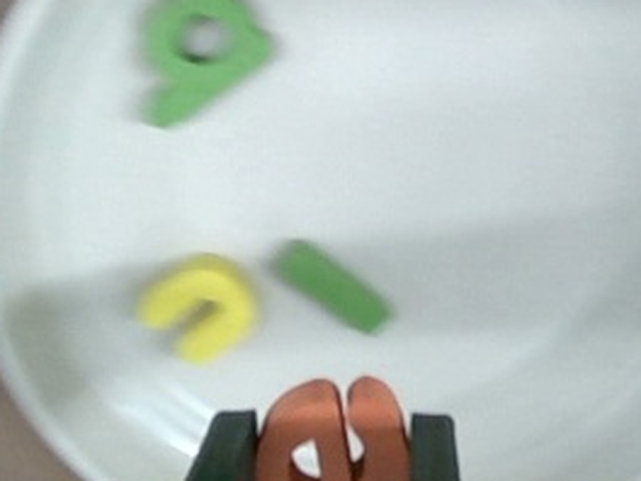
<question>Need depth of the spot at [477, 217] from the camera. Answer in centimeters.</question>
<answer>24.0</answer>
